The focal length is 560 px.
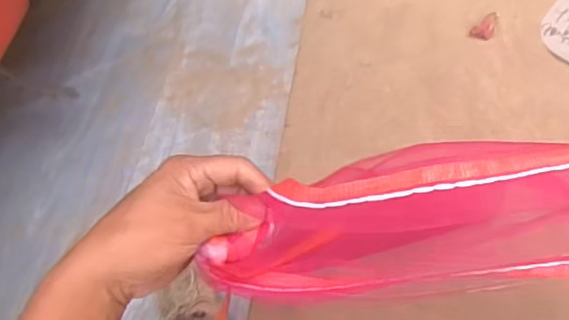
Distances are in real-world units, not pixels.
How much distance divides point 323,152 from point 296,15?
352 mm

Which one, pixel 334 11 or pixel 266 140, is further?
pixel 334 11

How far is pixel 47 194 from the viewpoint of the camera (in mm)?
1069

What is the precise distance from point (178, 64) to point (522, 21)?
0.730m

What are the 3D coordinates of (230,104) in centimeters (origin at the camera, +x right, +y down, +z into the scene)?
(-10.4, -10.9, 112.7)

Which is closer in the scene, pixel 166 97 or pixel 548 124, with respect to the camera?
pixel 548 124

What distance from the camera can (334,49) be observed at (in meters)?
1.172

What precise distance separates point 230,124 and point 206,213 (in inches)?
29.71

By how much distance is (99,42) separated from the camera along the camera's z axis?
122.5 cm

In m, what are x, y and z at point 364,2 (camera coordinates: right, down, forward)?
(0.176, -0.348, 1.234)

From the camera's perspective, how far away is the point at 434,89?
109.1 centimetres

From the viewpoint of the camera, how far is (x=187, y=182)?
1.199 ft

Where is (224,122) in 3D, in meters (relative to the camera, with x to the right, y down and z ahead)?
(-0.114, -0.073, 1.107)

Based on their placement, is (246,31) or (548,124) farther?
(246,31)

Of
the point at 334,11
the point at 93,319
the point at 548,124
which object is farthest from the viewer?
the point at 334,11

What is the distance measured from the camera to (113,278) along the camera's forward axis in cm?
34.4

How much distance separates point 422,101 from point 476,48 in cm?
17.8

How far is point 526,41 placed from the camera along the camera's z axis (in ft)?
3.702

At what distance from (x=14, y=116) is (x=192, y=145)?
0.327 m

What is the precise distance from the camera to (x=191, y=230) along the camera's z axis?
0.350m

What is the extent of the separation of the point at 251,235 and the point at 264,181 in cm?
3.6

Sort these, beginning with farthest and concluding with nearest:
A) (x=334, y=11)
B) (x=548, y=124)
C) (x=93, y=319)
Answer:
(x=334, y=11)
(x=548, y=124)
(x=93, y=319)

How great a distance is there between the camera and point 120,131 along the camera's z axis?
112.1 centimetres
